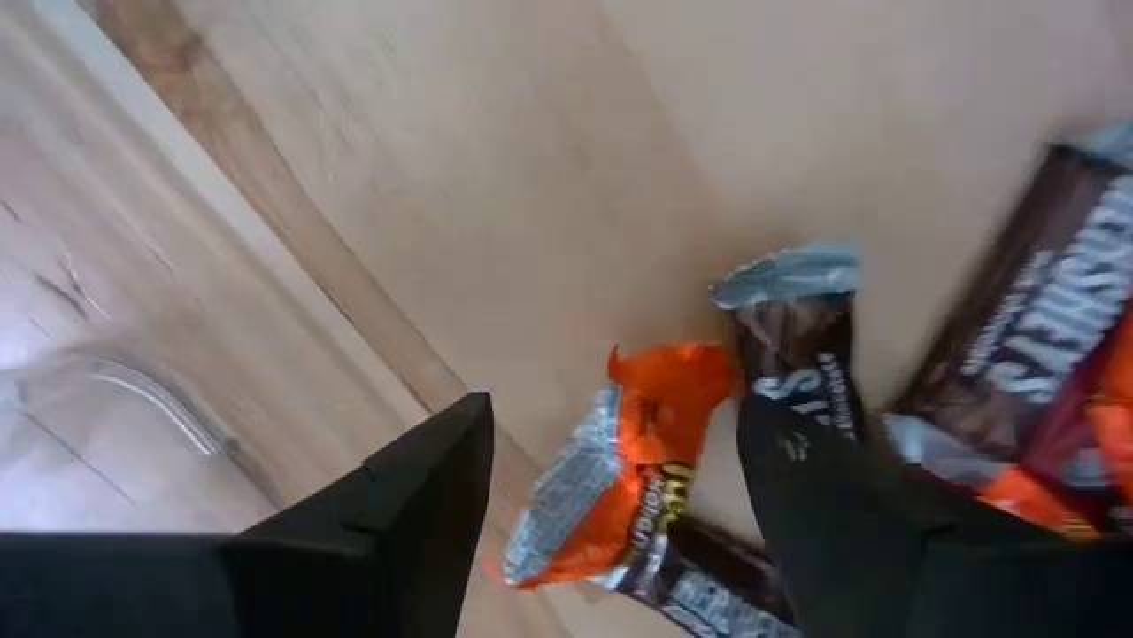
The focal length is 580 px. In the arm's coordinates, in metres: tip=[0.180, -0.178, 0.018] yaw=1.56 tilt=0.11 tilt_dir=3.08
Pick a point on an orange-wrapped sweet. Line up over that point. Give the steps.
Orange-wrapped sweet: pixel (620, 468)
Where the gripper would land: (617, 400)
Error right in the picture ~ 0.001 m
Error up in the picture ~ -0.015 m
Picture right, in the arm's axes = (cos(yaw), sin(yaw)) = (cos(1.56), sin(1.56)) = (0.011, 1.000)
Picture up, in the arm's axes = (-sin(yaw), cos(yaw)) = (-1.000, 0.011)
Move = error right * picture right + error up * picture up = 0.001 * (0.011, 1.000) + (-0.015) * (-1.000, 0.011) = (0.015, 0.001) m
Target = tip + move = (0.180, -0.178) + (0.015, 0.001) = (0.195, -0.177) m
Length of the move = sqrt(0.015**2 + 0.001**2) = 0.015 m
Lined up before the move (within 0.02 m)? 0.015 < 0.02, so yes
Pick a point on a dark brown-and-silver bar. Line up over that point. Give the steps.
Dark brown-and-silver bar: pixel (797, 357)
Where the gripper would land: (617, 400)
Error right in the picture ~ 0.041 m
Error up in the picture ~ 0.006 m
Picture right, in the arm's axes = (cos(yaw), sin(yaw)) = (cos(1.56), sin(1.56)) = (0.011, 1.000)
Picture up, in the arm's axes = (-sin(yaw), cos(yaw)) = (-1.000, 0.011)
Move = error right * picture right + error up * picture up = 0.041 * (0.011, 1.000) + 0.006 * (-1.000, 0.011) = (-0.006, 0.041) m
Target = tip + move = (0.180, -0.178) + (-0.006, 0.041) = (0.174, -0.137) m
Length of the move = sqrt((-0.006)**2 + 0.041**2) = 0.041 m
Lined up before the move (within 0.02 m)? 0.041 >= 0.02, so no
